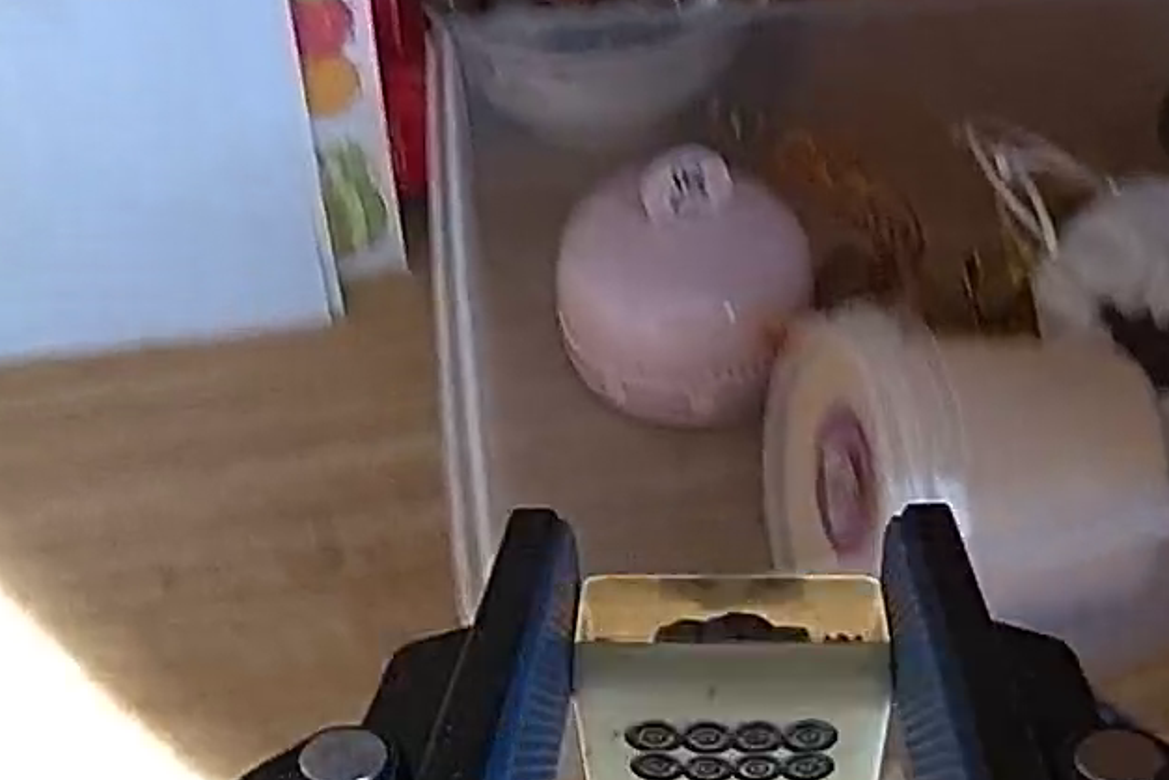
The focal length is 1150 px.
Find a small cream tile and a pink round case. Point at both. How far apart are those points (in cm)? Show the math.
Small cream tile: pixel (733, 713), depth: about 10.9 cm
Pink round case: pixel (677, 284), depth: about 25.5 cm
Difference across the image: about 4.2 cm
Depth difference = 25.5 - 10.9 = 14.6 cm
Straight-line distance = sqrt(difference across the image^2 + depth difference^2) = sqrt(4.2^2 + 14.6^2) = 15.2 cm
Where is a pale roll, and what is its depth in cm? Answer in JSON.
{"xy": [972, 420], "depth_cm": 19.9}
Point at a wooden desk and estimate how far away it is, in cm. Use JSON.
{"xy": [142, 523], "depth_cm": 24.1}
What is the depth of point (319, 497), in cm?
25.2
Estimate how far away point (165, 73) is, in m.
0.236
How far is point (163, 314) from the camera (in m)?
0.277
